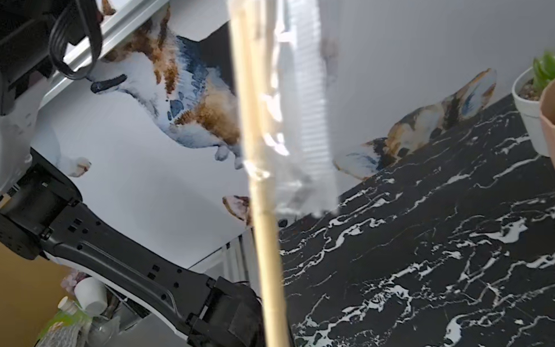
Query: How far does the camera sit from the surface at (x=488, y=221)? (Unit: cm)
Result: 50.1cm
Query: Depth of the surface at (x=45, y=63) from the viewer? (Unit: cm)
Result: 22.7cm
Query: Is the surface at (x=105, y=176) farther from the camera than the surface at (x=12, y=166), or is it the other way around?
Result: the surface at (x=105, y=176)
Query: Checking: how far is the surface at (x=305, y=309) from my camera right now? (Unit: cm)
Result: 53.0cm
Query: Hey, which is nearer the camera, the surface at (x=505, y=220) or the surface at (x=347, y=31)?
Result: the surface at (x=505, y=220)
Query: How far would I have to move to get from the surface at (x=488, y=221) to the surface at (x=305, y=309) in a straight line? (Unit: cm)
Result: 25.5cm
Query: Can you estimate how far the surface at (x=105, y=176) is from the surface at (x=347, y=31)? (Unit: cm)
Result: 46.0cm
